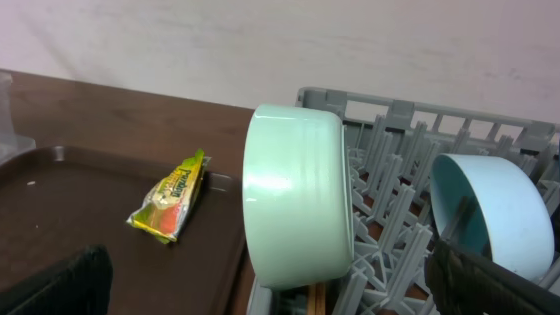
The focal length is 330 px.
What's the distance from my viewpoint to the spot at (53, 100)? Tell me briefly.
The spot at (53, 100) is at a depth of 54.5 cm.
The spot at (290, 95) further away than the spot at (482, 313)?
Yes
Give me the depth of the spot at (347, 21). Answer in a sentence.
The distance between the lens and the spot at (347, 21) is 51.7 cm.
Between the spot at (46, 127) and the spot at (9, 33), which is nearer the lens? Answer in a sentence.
Looking at the spot at (9, 33) and the spot at (46, 127), the camera sits closer to the spot at (46, 127).
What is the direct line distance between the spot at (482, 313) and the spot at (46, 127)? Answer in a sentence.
Measured in 3D, the distance from the spot at (482, 313) to the spot at (46, 127) is 56.6 cm.
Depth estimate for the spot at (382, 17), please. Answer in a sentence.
Measured from the camera, the spot at (382, 17) is 50.8 cm away.
